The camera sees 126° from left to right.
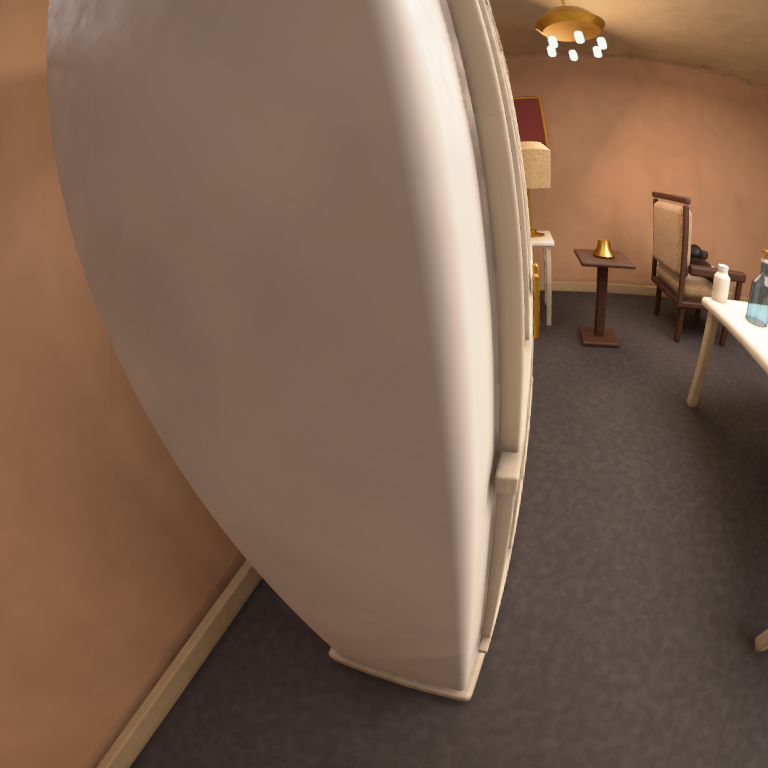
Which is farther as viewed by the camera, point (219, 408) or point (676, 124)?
point (676, 124)

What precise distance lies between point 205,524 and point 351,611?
98.0cm

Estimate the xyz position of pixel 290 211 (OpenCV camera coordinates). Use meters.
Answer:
(-0.056, -0.103, 0.187)

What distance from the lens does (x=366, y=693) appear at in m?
0.90

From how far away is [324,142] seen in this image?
0.512 ft

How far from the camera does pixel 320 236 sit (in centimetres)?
18.9

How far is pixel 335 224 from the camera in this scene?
182 millimetres

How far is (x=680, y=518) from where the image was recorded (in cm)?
114.5

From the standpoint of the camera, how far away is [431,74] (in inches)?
5.17

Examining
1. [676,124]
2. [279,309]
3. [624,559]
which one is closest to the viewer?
[279,309]

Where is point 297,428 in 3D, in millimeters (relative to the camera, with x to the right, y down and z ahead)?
(-75, 39, 295)

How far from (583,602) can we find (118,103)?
1.71 metres

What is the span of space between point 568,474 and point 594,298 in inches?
113.02

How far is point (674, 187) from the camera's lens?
8.523 feet

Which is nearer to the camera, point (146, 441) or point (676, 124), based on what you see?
point (146, 441)

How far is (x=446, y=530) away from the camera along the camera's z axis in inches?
11.65

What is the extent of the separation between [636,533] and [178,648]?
207.3 centimetres

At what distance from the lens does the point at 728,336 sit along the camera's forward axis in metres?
2.28

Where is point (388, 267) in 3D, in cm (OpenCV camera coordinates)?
(0.2, -6.4, 18.5)

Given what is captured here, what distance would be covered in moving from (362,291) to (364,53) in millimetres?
137

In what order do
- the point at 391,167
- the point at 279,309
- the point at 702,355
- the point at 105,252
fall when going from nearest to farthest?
the point at 391,167
the point at 279,309
the point at 105,252
the point at 702,355

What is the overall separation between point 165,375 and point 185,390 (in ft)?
0.12

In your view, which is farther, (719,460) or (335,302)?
(719,460)
